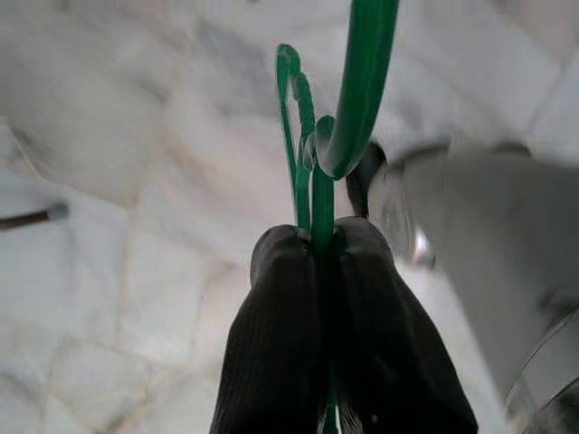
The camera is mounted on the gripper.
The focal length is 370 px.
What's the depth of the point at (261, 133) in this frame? Somewhere near 618mm.
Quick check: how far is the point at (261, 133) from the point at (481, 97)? They're about 362mm apart.
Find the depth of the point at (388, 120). I'd say 599mm.
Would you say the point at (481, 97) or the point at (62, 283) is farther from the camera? the point at (62, 283)
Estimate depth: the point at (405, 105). Depth: 594mm.
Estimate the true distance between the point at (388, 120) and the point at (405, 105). Around 36mm, point to point.
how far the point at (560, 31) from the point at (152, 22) It's about 641mm.
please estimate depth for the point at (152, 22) It's 585mm away.
